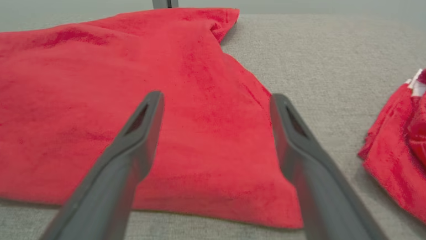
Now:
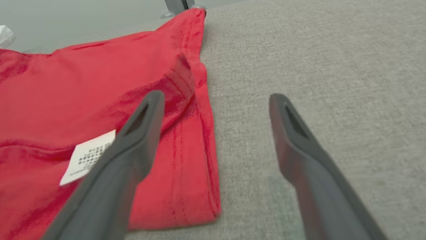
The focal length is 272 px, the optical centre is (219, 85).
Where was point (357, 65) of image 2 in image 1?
[286, 70]
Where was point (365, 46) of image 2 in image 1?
[296, 60]
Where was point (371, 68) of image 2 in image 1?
[295, 74]
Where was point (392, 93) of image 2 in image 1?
[302, 90]
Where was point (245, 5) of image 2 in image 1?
hidden
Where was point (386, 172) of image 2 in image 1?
hidden
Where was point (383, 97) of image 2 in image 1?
[296, 91]
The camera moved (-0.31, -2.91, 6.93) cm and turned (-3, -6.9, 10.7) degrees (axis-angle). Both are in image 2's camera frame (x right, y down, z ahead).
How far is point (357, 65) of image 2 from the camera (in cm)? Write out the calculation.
In image 1: (286, 70)
Lens distortion: small
With the camera's turn undone = (286, 70) rotated by (3, 6.9, -10.7) degrees = (317, 39)
Parallax in x = 317 − 357 = -40 px
Pixels from centre = 317 − 219 = 98 px
Depth = (focal length × move right − pixels from centre × move ahead) / parallax = (272 × (-0.31) − 98 × 6.93) / (-40) = (-84.32 − 679.14) / (-40) = -763.46 / (-40) = 19.1 cm
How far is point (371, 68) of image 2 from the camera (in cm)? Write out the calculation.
In image 1: (295, 74)
Lens distortion: small
With the camera's turn undone = (295, 74) rotated by (3, 6.9, -10.7) degrees = (327, 41)
Parallax in x = 327 − 371 = -44 px
Pixels from centre = 327 − 219 = 108 px
Depth = (focal length × move right − pixels from centre × move ahead) / parallax = (272 × (-0.31) − 108 × 6.93) / (-44) = (-84.32 − 748.44) / (-44) = -832.76 / (-44) = 18.9 cm
